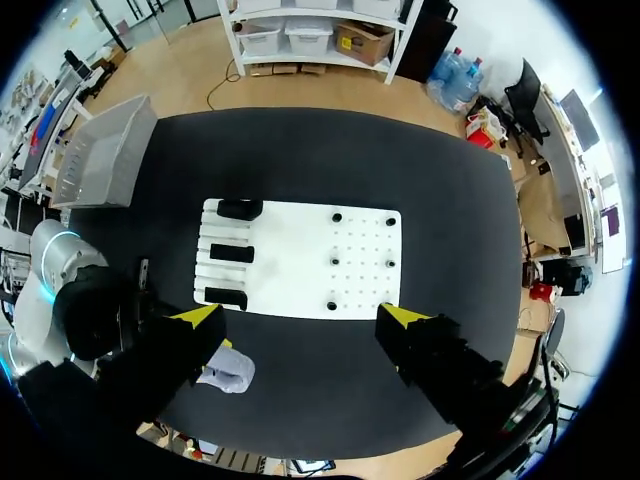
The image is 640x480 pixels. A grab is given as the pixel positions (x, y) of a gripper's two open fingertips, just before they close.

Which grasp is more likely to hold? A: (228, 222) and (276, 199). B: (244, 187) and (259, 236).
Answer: B

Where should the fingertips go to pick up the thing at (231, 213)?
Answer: [[240, 228], [246, 195]]

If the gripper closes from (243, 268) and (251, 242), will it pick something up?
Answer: Yes

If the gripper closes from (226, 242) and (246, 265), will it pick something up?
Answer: No

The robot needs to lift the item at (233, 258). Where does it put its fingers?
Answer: [[234, 269], [237, 238]]

